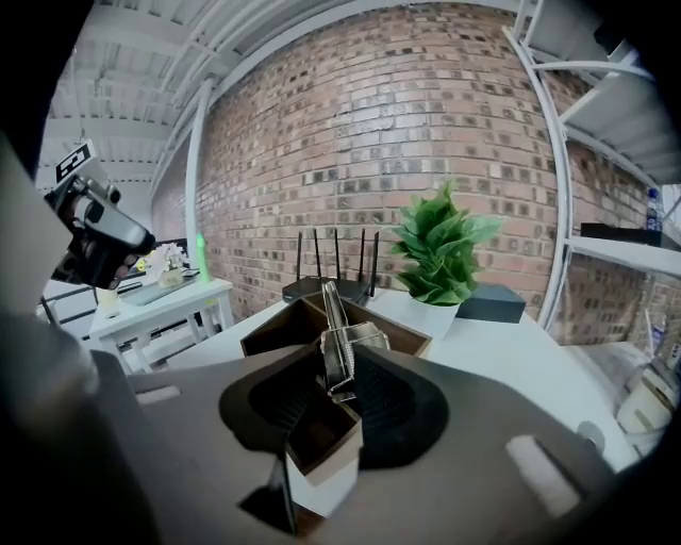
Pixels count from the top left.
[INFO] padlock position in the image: no padlock in view
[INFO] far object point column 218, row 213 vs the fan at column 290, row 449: fan not found
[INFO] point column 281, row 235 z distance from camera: 783mm
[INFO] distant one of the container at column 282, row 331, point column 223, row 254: point column 223, row 254
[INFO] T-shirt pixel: no T-shirt in view
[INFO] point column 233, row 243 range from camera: 1000mm
